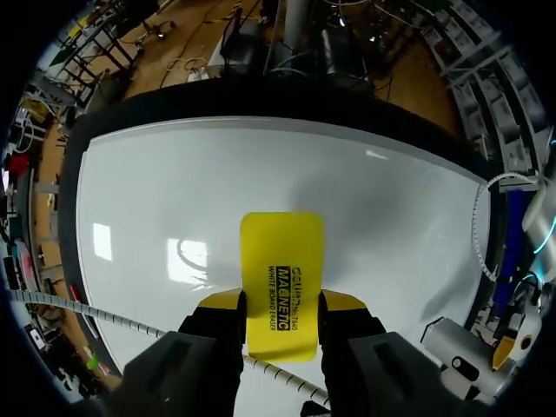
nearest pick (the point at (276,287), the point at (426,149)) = the point at (276,287)
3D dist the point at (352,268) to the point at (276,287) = 0.14 m
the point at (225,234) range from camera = 0.19 m
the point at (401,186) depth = 0.20 m
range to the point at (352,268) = 0.20 m
